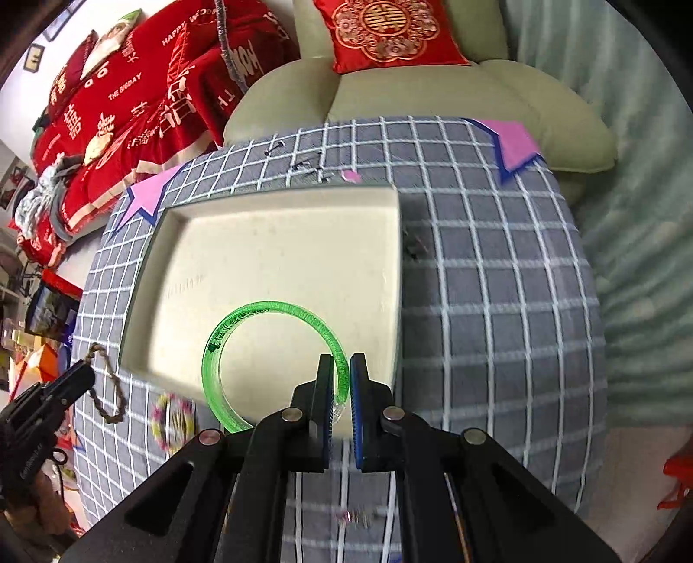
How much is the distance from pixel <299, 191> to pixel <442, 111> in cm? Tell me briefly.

Best guess: 43.0cm.

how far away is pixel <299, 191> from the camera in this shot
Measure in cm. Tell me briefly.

Estimated at 24.7cm.

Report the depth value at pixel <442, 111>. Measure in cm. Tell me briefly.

Estimated at 43.7cm.

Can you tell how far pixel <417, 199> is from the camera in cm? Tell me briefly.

About 25.3cm.

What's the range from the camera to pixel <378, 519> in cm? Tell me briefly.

I'd estimate 16.3cm.

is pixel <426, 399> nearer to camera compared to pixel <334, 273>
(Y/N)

Y

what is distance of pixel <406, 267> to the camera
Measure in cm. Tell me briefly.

Its depth is about 23.1cm.

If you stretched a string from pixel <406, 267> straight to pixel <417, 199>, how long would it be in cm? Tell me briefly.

That's roughly 8.0cm.

